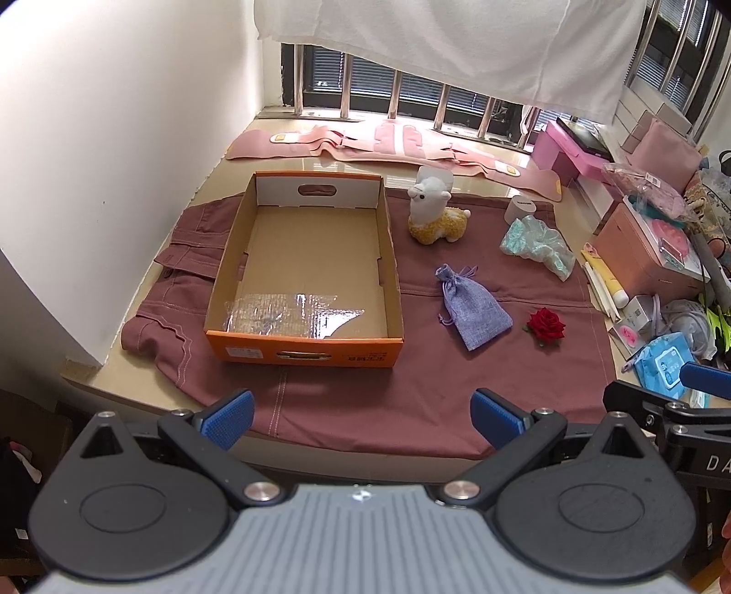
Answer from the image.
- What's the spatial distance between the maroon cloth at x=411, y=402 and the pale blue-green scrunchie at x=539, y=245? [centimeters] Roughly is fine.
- The distance is about 37 centimeters.
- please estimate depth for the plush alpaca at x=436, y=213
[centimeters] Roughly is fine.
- About 52 centimeters.
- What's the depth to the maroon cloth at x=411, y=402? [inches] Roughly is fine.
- The maroon cloth at x=411, y=402 sits about 16 inches away.
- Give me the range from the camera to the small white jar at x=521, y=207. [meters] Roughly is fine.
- Somewhere near 0.60 meters.
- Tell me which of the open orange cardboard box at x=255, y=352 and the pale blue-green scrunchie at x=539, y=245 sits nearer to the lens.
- That's the open orange cardboard box.
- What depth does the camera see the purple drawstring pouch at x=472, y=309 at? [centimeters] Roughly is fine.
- 46 centimeters or so.
